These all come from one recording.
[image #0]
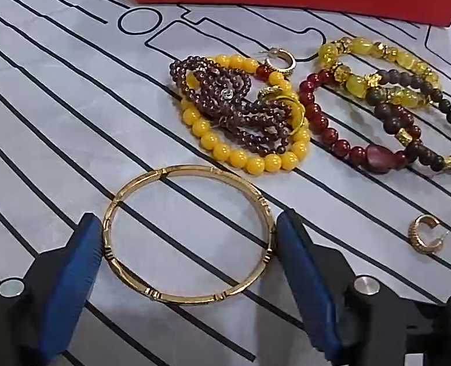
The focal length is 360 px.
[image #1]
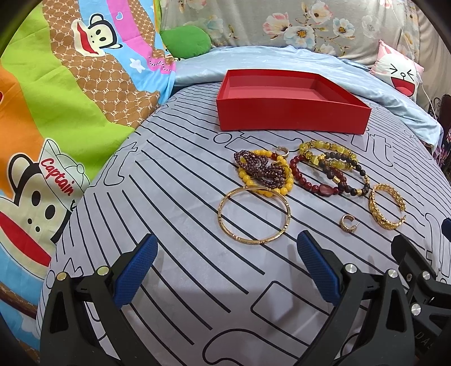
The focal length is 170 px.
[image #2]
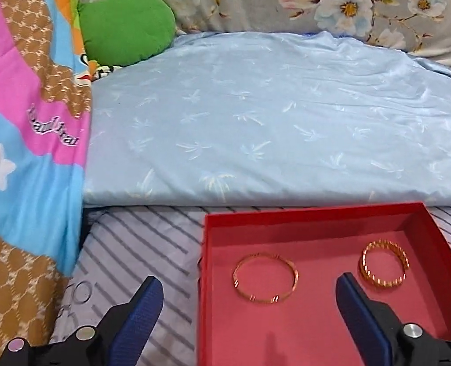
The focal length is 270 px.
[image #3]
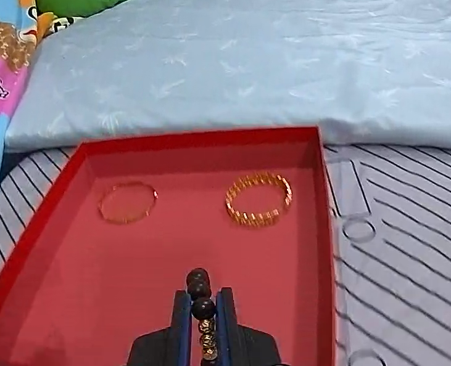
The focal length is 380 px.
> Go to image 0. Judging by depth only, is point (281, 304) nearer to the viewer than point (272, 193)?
yes
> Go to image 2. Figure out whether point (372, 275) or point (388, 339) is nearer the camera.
Point (388, 339), by the look of it.
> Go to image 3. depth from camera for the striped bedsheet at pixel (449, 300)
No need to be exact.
Estimated at 232 millimetres.
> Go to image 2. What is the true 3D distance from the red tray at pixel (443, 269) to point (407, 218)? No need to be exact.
Approximately 78 millimetres.
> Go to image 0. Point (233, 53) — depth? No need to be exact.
179 millimetres, roughly.
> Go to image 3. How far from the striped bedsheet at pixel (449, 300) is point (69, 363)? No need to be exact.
They're about 281 millimetres apart.
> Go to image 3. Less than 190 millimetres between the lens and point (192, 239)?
no
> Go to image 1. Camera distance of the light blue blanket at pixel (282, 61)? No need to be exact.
I'd estimate 536 millimetres.
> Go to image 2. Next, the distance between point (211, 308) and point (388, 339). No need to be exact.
Somewhere around 183 millimetres.
